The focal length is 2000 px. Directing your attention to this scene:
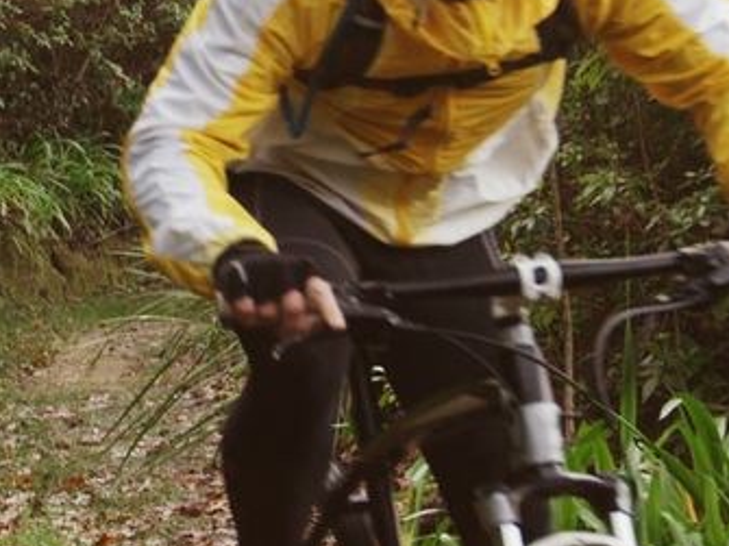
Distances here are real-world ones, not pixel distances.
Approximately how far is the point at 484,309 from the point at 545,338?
401 cm

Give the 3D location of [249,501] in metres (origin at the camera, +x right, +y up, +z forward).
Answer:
(-0.22, -0.44, 3.85)

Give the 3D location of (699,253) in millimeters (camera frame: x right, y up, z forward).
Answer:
(484, 31, 3032)

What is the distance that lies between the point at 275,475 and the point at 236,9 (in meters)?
0.91

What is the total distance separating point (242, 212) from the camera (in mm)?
3190

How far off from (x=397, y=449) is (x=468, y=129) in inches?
23.4

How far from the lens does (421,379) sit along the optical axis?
3.59m

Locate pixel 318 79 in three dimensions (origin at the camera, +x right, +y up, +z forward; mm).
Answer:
(-80, 340, 3523)

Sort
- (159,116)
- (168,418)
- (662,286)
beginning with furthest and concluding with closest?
(168,418) → (662,286) → (159,116)

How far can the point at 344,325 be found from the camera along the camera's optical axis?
298cm

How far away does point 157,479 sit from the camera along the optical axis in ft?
29.0

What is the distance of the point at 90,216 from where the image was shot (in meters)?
18.2

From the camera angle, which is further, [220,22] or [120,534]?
[120,534]

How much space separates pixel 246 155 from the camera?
11.1 feet

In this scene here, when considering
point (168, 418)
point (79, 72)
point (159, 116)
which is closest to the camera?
point (159, 116)

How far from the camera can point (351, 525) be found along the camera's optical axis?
12.9 feet

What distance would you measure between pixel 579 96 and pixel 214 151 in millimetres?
4486

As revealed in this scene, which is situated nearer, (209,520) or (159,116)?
(159,116)

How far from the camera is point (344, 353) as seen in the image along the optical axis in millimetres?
3658

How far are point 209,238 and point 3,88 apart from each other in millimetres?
15442

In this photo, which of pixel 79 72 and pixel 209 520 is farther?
pixel 79 72

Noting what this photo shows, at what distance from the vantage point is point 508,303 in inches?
123

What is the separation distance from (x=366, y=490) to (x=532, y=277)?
3.40 ft
